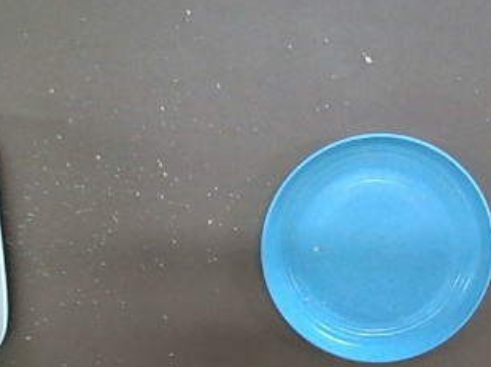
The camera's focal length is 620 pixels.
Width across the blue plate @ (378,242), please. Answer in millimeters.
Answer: I'd estimate 197 millimeters.
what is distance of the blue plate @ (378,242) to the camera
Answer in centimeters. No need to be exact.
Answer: That's 54 centimeters.
